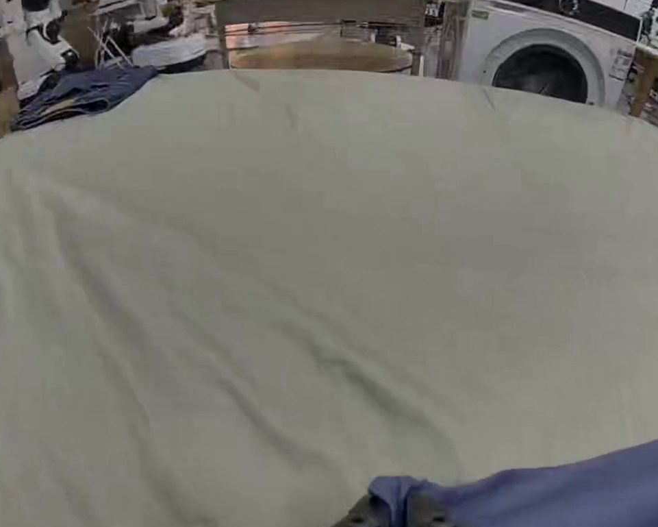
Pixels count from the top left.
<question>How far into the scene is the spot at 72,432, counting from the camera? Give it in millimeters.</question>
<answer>roughly 191 millimeters</answer>
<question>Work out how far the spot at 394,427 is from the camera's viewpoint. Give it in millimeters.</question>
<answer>roughly 193 millimeters</answer>
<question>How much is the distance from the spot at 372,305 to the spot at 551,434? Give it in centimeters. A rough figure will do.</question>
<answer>roughly 14 centimeters</answer>
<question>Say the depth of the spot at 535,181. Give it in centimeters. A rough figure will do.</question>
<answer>roughly 41 centimeters</answer>
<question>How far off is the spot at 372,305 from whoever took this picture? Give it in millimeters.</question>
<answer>roughly 261 millimeters</answer>
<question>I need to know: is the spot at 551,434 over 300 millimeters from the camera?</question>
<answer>no</answer>
